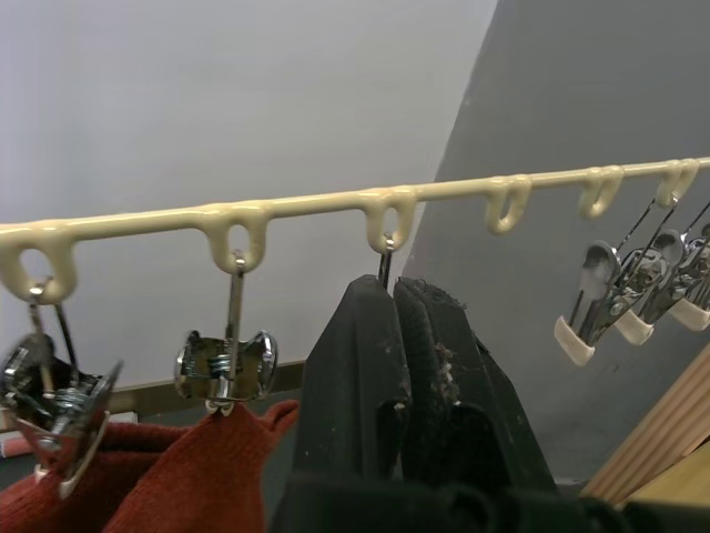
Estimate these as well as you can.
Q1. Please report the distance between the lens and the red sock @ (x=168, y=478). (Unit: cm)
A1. ~12.5 cm

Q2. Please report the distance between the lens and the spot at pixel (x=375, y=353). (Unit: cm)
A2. ~6.8 cm

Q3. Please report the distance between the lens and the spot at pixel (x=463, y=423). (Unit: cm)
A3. ~6.3 cm

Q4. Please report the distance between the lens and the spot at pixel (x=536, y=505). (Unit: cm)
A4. ~4.9 cm

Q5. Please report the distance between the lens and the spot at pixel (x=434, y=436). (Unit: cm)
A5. ~6.4 cm

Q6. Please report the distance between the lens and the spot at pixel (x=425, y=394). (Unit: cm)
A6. ~6.7 cm

